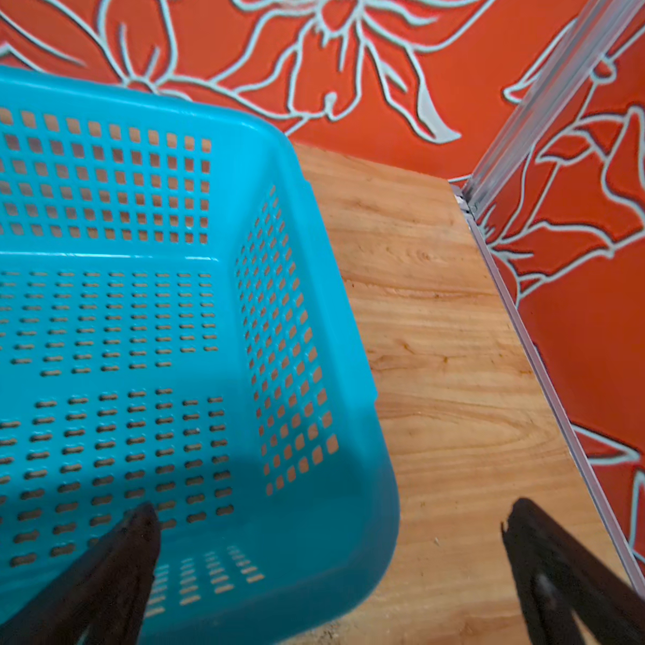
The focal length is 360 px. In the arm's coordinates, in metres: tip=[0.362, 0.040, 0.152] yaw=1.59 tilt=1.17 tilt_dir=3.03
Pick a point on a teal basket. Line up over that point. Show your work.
Teal basket: at (98, 345)
Going straight down, the gripper lands at: (260, 574)
Gap right in the picture ≈ -0.119 m
Gap up in the picture ≈ 0.113 m
Picture right, in the arm's axes = (cos(yaw), sin(yaw)) = (cos(1.59), sin(1.59)) = (-0.019, 1.000)
Picture up, in the arm's axes = (-sin(yaw), cos(yaw)) = (-1.000, -0.019)
Move = gap right × picture right + gap up × picture up = -0.119 × (-0.019, 1.000) + 0.113 × (-1.000, -0.019) = (-0.111, -0.121) m
Goal = tip + move = (0.362, 0.040) + (-0.111, -0.121) = (0.251, -0.081) m
Length of the move = √((-0.111)² + (-0.121)²) = 0.164 m
Lined up before the move (within 0.02 m)? 0.164 ≥ 0.02, so no
